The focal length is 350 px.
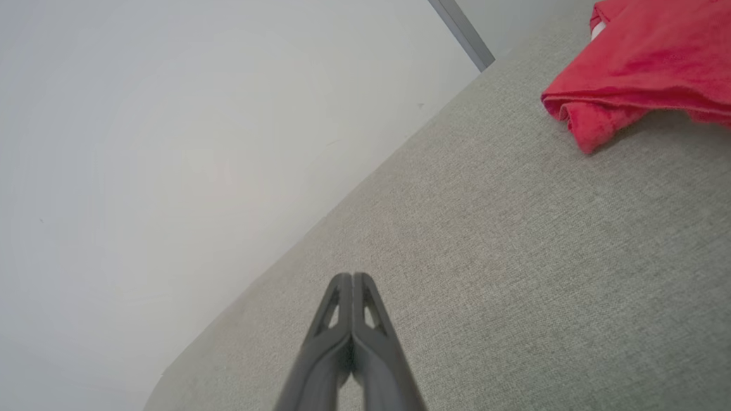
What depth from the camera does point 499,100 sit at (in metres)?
0.31

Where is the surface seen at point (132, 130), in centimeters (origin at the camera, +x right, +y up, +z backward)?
(-36.5, 11.8, -53.1)

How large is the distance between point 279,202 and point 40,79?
40.3cm

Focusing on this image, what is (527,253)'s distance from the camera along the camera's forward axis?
0.19 metres

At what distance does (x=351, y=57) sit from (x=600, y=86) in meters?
0.42

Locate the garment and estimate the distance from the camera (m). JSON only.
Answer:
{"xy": [680, 53], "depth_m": 0.153}

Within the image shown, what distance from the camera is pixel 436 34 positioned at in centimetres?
54.2

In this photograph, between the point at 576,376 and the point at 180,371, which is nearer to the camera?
the point at 576,376

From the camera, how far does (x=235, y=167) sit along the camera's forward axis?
0.60 meters

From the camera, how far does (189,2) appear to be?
1.582 ft

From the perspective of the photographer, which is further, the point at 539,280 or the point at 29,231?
the point at 29,231

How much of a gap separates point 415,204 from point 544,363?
0.535ft

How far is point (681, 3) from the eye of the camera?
0.17 meters

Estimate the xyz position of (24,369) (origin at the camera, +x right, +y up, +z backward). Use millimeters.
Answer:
(-696, -333, -636)

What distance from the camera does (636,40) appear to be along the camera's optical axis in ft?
0.60

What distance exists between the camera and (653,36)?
172 mm

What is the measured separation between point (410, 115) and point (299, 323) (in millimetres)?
413

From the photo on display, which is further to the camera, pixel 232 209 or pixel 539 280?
pixel 232 209
